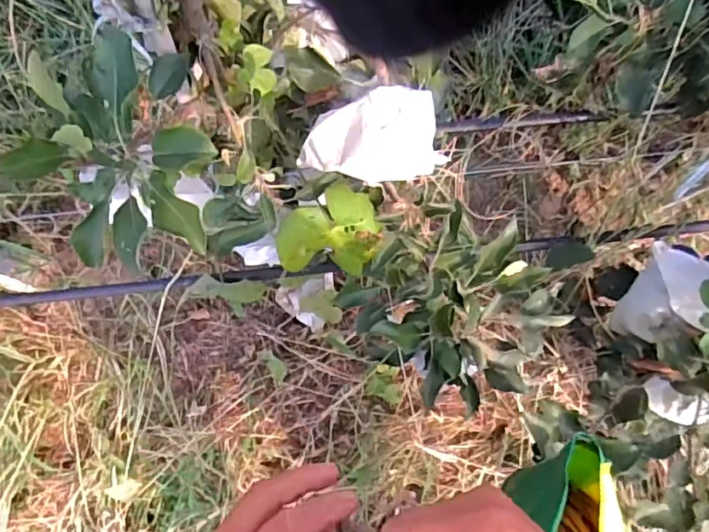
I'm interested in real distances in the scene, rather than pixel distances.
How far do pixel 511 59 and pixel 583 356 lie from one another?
633mm

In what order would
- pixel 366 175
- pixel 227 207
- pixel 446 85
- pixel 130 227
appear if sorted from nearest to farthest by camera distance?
pixel 130 227 → pixel 227 207 → pixel 366 175 → pixel 446 85

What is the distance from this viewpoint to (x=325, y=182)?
533 mm

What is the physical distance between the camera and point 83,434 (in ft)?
3.62

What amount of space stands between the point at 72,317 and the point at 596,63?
1044mm

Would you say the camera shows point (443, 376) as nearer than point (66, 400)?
Yes

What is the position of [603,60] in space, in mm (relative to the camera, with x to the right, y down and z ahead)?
(346, -285, 791)

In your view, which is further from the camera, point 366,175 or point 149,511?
point 149,511

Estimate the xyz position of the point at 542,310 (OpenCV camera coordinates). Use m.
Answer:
(0.205, 0.049, 0.623)

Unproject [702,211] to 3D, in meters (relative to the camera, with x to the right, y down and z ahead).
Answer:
(0.696, -0.108, 1.140)

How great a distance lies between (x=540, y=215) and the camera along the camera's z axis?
3.732 ft

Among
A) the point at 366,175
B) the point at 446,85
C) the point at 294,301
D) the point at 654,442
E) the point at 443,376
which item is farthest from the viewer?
the point at 446,85

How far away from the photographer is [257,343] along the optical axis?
115.6cm

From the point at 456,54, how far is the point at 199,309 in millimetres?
759

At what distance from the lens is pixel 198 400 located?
1129mm

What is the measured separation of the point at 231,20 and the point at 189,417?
31.39 inches

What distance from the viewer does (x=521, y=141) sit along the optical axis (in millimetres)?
1117

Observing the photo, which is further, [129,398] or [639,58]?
[129,398]

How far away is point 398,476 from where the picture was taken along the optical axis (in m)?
1.11

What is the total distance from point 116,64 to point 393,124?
21.6cm

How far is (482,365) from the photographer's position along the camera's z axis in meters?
0.64

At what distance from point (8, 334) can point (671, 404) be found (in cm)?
110.5

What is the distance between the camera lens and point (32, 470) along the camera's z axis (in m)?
1.07
